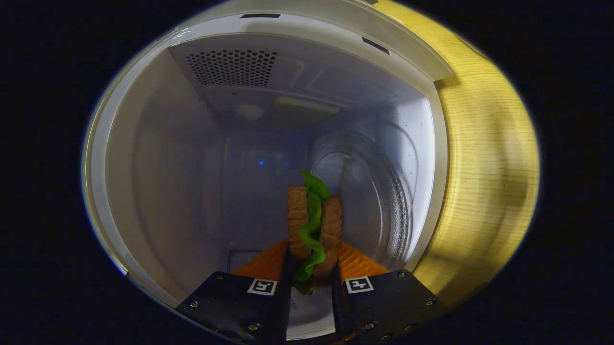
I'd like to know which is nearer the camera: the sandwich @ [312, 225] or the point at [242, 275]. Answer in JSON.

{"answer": "point at [242, 275]"}

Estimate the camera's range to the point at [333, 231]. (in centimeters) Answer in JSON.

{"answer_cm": 10.1}

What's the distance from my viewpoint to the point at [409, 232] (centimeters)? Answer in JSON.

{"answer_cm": 8.9}

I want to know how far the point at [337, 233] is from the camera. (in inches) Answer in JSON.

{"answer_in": 4.0}

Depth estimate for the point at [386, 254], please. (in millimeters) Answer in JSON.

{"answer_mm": 102}

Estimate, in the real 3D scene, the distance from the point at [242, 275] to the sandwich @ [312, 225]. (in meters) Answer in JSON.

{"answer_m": 0.062}

